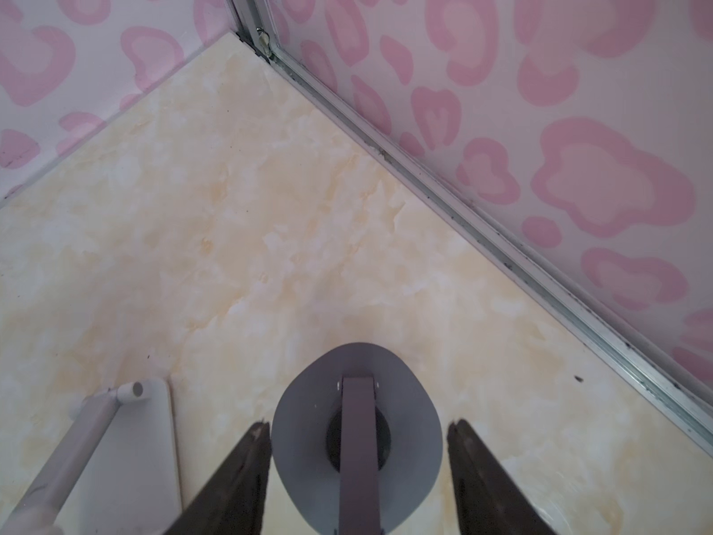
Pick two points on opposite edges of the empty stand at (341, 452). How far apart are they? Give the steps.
Actual size ≈ 8.2 cm
Opposite edges: (286, 490), (428, 395)
Size in pixels = √((428 - 286)² + (490 - 395)²) = 171 px
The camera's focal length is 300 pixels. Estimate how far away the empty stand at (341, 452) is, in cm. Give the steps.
Depth = focal length × actual size / size in pixels = 300 × 8.2 / 171 = 14.4 cm
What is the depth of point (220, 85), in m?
0.30
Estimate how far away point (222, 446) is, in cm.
20.5
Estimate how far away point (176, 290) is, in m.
0.24
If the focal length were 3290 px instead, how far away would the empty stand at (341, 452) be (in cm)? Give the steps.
Depth = focal length × actual size / size in pixels = 3290 × 8.2 / 171 = 157.8 cm
